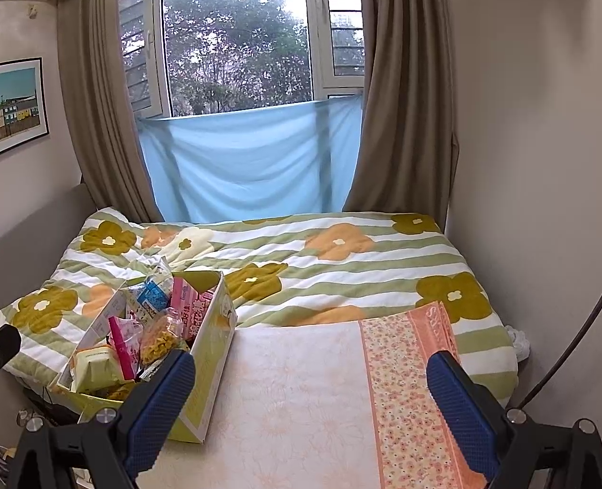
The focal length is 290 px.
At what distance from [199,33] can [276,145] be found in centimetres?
85.4

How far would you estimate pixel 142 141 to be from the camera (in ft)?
4.993

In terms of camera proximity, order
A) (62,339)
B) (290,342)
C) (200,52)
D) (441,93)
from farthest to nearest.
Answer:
(200,52), (441,93), (62,339), (290,342)

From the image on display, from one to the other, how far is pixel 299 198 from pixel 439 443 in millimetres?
1525

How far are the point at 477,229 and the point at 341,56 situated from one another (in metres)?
1.135

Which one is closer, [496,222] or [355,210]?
[496,222]

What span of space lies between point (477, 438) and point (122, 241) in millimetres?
1546

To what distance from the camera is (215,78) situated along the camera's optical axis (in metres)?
1.402

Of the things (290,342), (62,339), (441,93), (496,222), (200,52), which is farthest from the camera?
(200,52)

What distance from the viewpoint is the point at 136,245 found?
129.1 cm

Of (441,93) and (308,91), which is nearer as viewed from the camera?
(441,93)

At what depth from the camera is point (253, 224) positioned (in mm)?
1406

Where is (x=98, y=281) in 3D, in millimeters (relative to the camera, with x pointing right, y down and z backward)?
(-854, 133, -1005)

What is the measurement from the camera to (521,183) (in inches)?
30.71

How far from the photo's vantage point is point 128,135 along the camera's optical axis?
136.4 cm

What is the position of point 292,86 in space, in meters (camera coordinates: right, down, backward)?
(-0.052, -0.876, -1.435)

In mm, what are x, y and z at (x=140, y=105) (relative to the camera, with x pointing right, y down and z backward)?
(-972, -875, -1438)

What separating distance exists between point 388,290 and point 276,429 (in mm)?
648

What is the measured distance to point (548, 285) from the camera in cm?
64.9

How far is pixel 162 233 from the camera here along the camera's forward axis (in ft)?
4.734

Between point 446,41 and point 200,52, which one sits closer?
point 446,41

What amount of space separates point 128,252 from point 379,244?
1154 millimetres

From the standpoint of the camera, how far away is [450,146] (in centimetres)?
125.1
